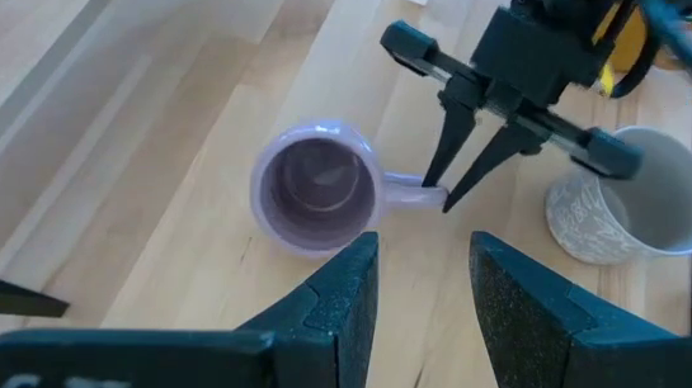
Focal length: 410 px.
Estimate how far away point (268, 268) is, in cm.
33.6
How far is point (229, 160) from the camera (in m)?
0.364
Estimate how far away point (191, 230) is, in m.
0.338
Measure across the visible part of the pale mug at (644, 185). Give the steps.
Real size ~ 10.3 cm
Opposite edges: (637, 127), (653, 256)
Size in pixels = sqrt((653 - 637)**2 + (256 - 127)**2) = 130 px
